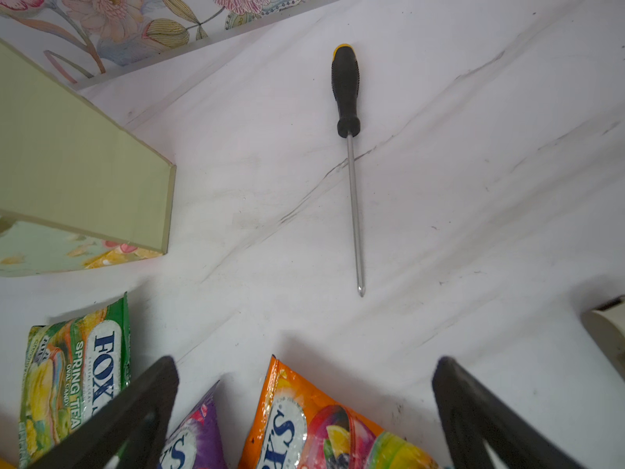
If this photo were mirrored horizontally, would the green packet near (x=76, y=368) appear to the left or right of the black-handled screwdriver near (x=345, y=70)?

right

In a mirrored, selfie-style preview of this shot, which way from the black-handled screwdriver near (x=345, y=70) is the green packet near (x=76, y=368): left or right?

right

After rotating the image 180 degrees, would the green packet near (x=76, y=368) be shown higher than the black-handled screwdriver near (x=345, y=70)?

yes

